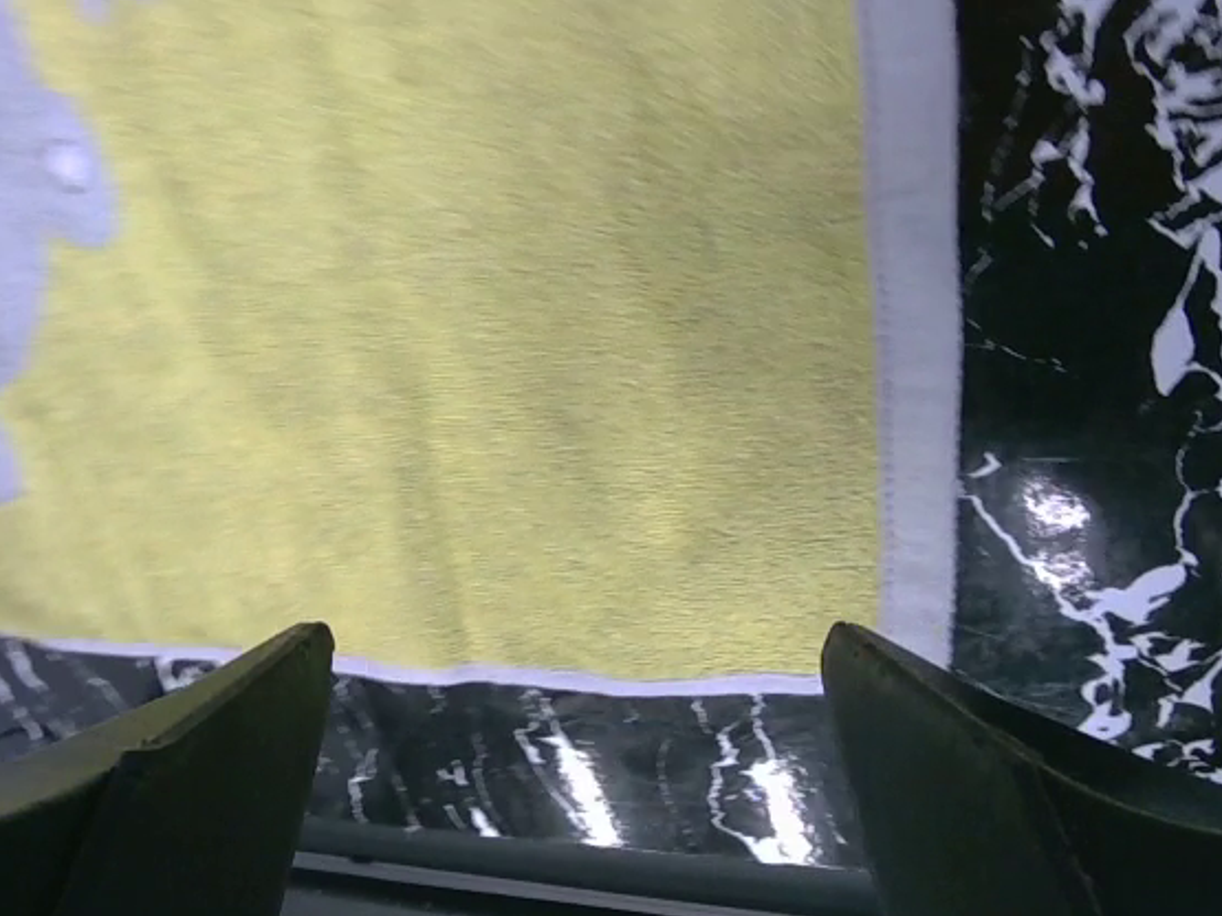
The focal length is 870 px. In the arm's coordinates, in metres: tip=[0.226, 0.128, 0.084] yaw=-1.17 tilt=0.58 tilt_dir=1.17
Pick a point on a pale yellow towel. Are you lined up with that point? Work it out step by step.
Pale yellow towel: pixel (461, 355)
Spot straight below the gripper: (710, 475)
Gap right in the image ~ -0.068 m
Gap up in the image ~ 0.023 m
Image right, in the arm's axes = (cos(yaw), sin(yaw)) = (cos(-1.17), sin(-1.17)) = (0.390, -0.921)
Image up, in the arm's axes = (-sin(yaw), cos(yaw)) = (0.921, 0.390)
Move = gap right * image right + gap up * image up = -0.068 * (0.390, -0.921) + 0.023 * (0.921, 0.390) = (-0.005, 0.072) m
Target = tip + move = (0.226, 0.128) + (-0.005, 0.072) = (0.221, 0.200) m
Distance to move = sqrt((-0.005)**2 + 0.072**2) = 0.072 m
Lined up (within 0.02 m)? 0.072 >= 0.02, so no
